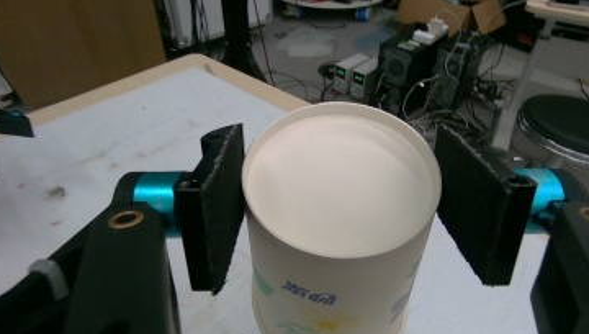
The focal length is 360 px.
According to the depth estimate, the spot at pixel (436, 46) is 1.64 m from the camera.
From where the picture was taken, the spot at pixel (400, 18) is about 2.59 m away.
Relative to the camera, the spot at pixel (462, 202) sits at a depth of 0.09 m.
